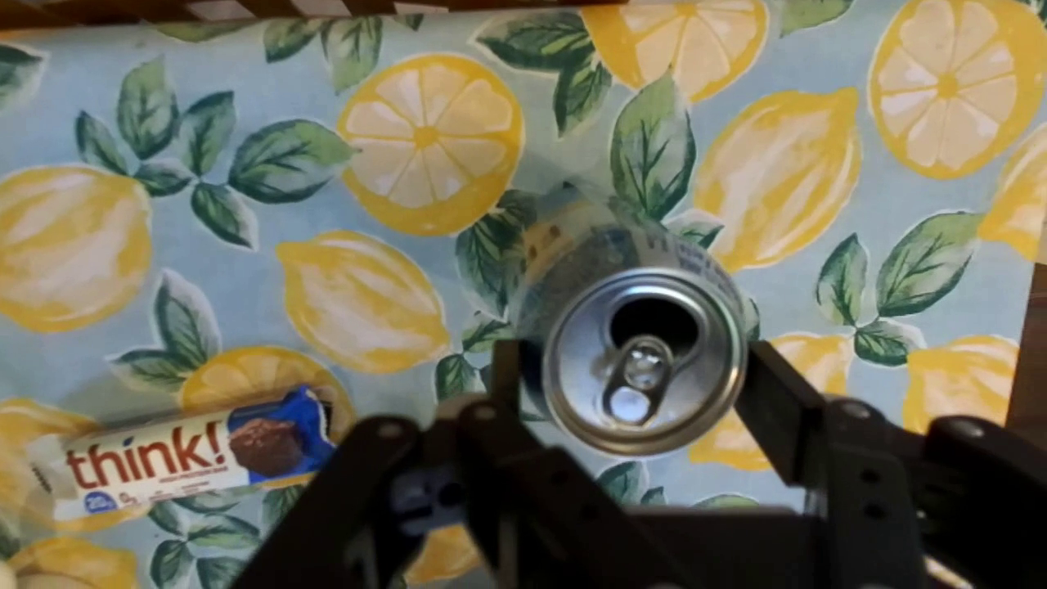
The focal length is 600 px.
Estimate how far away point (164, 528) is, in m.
0.304
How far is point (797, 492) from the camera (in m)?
0.305
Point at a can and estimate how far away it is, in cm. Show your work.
Pixel: (626, 297)
Endpoints: (562, 429), (673, 236)
Apparent size = √((673 - 562)² + (429 - 236)²) = 223 px
Physical size ≈ 5.8 cm
Distance from the camera = focal length × physical size / apparent size = 600 × 5.8 / 223 = 15.6 cm
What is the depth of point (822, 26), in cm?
24.4
